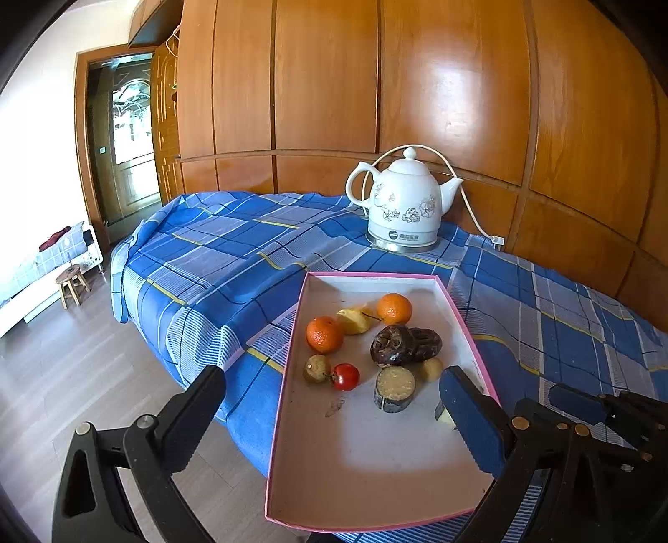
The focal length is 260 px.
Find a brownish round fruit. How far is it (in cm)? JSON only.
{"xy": [316, 369], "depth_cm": 22.4}
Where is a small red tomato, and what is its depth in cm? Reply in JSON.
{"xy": [345, 377], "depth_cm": 21.8}
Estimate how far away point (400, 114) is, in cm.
51.1
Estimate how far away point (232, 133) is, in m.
0.819
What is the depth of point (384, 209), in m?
0.449
